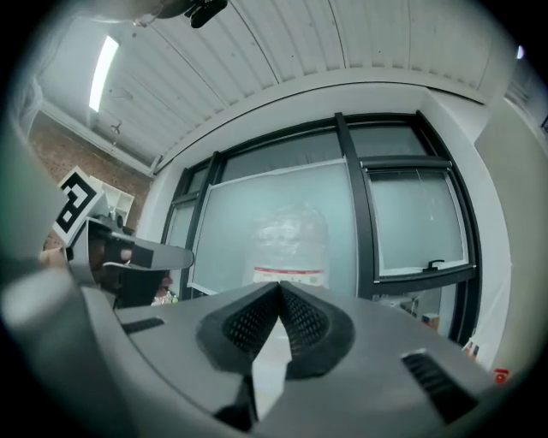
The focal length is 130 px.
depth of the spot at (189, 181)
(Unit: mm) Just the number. 2035
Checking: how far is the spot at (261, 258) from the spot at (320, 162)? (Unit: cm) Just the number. 100
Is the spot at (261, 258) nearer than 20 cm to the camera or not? No.
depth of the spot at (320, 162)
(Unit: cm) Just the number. 103
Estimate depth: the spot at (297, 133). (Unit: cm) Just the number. 129
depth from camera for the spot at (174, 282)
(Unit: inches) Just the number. 55
